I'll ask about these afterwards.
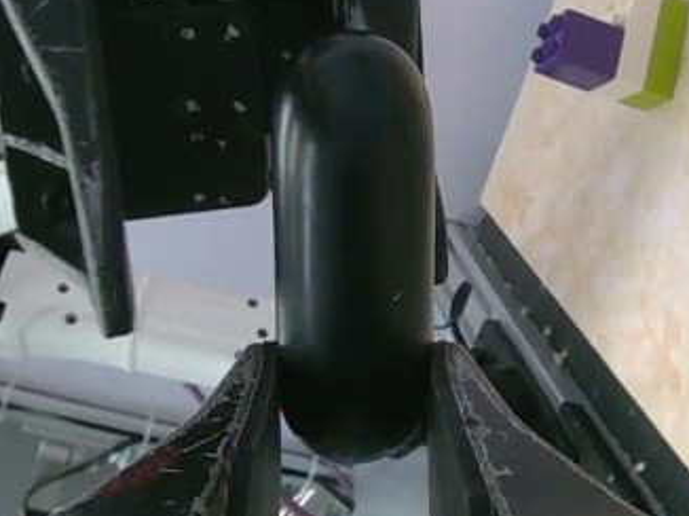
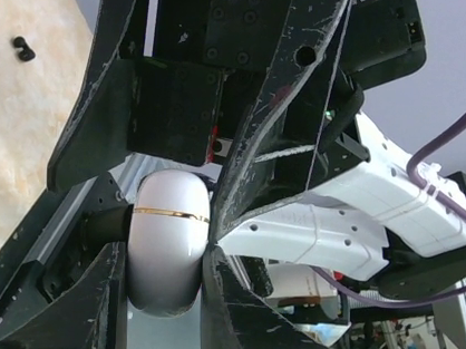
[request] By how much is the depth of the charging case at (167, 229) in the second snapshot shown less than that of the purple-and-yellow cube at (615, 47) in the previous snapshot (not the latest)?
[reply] 40.8 cm
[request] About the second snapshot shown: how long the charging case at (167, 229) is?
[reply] around 4.1 cm
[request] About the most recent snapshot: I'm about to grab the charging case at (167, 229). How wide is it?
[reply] around 2.1 cm
